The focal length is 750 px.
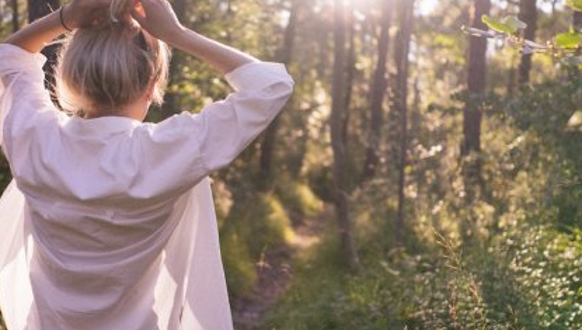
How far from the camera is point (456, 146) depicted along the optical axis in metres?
13.4

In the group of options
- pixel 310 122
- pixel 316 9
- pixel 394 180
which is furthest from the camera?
pixel 316 9

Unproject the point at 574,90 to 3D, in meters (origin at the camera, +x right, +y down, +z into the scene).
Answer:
(3.61, -0.94, 9.92)

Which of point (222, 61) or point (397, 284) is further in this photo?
point (397, 284)

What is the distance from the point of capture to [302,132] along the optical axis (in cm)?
2490

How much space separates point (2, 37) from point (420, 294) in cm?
1647

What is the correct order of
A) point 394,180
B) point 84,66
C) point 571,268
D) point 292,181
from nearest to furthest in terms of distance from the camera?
point 84,66 < point 571,268 < point 394,180 < point 292,181

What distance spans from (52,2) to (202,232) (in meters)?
5.62

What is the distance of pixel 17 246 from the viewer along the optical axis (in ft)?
8.28

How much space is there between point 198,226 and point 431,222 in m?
8.73

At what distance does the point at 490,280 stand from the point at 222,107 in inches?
176

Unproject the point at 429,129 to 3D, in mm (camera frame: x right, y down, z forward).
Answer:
(2906, -727, 16053)

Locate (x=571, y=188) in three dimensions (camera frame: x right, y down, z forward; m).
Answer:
(3.27, 0.29, 9.02)

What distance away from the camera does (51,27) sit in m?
2.38

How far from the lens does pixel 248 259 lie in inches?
447

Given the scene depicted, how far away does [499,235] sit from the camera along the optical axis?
28.5 feet

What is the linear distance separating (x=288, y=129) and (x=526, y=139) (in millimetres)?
14208

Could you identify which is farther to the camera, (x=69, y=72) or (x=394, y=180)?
(x=394, y=180)

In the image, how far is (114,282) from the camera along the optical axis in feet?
7.14

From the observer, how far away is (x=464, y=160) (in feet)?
38.0

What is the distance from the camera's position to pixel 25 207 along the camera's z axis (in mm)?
2372

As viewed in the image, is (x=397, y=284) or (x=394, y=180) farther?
(x=394, y=180)

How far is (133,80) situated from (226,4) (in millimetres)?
18606
